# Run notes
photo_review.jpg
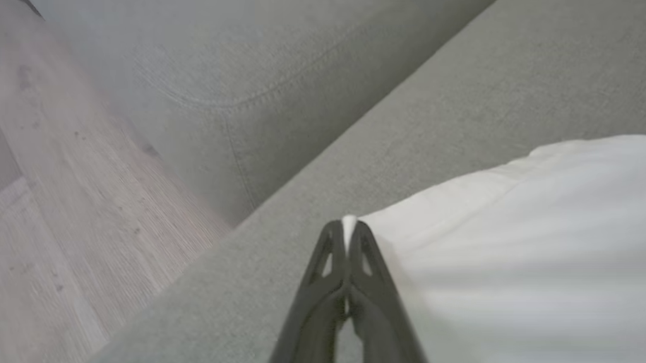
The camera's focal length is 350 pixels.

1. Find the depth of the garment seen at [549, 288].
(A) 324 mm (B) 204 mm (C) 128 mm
C
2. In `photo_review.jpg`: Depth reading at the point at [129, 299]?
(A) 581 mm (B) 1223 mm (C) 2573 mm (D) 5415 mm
A
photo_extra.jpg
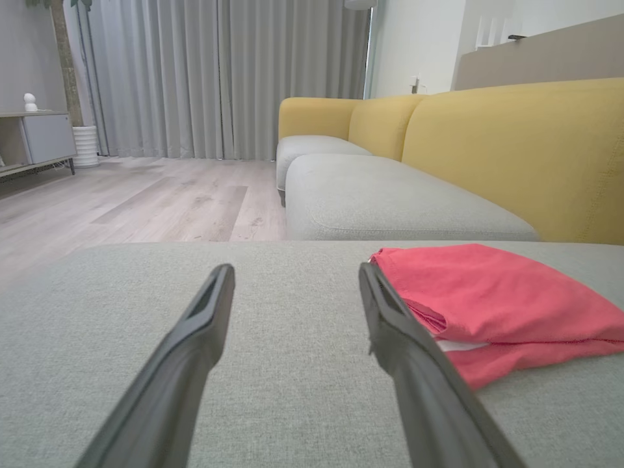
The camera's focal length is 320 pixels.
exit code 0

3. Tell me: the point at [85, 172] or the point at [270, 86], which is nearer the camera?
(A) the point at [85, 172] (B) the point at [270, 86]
A
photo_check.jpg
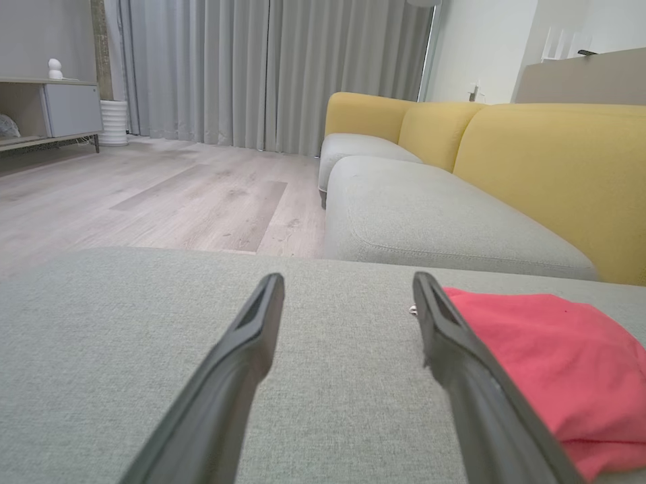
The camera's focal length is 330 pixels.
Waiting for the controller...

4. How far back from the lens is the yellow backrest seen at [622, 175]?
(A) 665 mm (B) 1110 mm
A
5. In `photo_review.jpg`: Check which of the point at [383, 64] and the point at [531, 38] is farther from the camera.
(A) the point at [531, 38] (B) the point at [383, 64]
B
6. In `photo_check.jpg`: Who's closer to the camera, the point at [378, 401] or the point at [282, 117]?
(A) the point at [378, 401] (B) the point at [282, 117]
A
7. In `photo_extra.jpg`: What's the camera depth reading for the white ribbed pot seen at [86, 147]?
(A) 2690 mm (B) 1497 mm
A
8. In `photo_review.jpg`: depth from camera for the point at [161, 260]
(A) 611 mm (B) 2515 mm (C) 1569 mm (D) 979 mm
A
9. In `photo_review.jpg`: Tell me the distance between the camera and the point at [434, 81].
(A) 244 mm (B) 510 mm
A
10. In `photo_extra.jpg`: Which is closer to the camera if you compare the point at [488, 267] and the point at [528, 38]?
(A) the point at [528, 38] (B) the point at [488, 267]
B
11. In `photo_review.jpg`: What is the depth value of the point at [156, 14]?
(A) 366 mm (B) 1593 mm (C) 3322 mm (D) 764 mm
A
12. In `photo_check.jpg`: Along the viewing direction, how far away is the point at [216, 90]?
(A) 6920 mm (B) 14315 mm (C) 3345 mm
C
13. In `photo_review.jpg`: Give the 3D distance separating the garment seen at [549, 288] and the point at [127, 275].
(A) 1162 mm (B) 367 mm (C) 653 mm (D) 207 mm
C
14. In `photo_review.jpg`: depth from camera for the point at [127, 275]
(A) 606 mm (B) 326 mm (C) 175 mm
A
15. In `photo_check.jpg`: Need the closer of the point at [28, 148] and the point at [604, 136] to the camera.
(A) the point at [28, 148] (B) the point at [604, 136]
B
